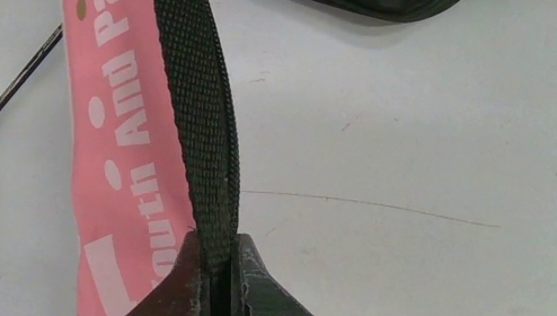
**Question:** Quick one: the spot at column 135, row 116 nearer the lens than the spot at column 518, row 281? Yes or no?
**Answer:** Yes.

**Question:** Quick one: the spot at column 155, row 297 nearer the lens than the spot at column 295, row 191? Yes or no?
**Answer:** Yes.

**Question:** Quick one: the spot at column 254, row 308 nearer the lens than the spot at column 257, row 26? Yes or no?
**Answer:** Yes.

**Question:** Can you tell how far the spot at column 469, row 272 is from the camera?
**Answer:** Estimated at 24.0 cm.

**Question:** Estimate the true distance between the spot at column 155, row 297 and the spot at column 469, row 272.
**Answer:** About 19.2 cm apart.

